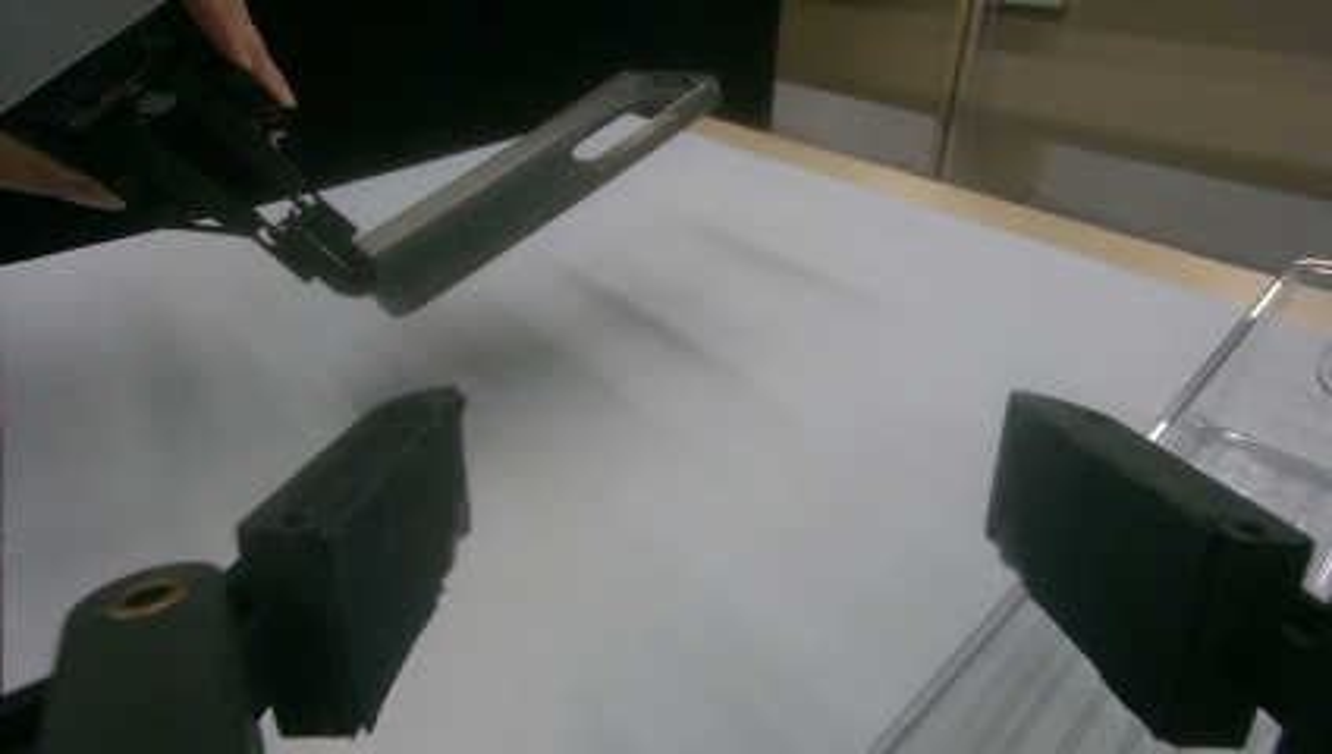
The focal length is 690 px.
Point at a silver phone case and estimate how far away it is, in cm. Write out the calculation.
Position in the image: (523, 177)
Opposite edges: (375, 280), (709, 73)
Size in the image = √((709 - 375)² + (280 - 73)²) = 393 px
True size ≈ 16.4 cm
Distance from the camera = focal length × true size / size in the image = 690 × 16.4 / 393 = 28.8 cm
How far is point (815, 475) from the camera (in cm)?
26.6
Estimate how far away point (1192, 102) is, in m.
1.31
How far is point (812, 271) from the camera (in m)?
0.40
